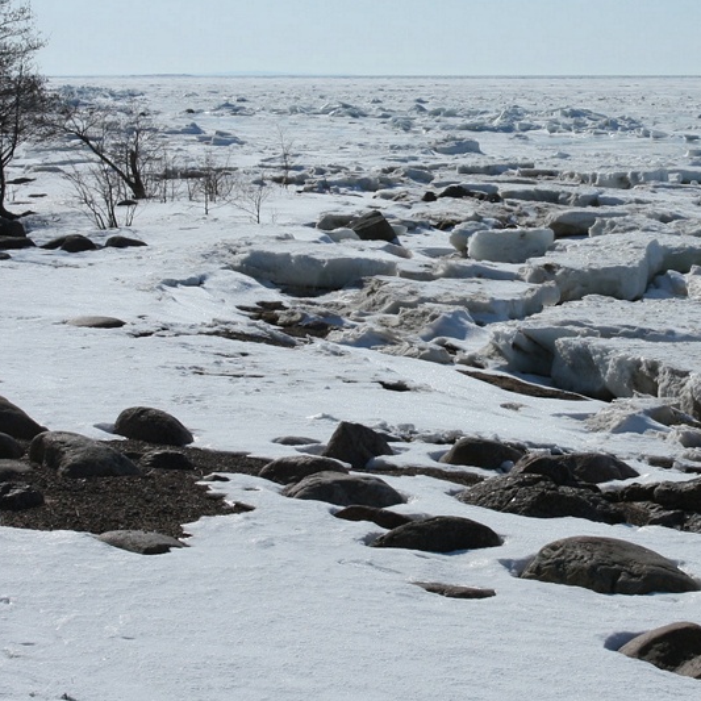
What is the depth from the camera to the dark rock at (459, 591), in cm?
506.2
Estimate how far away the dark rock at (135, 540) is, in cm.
525.0
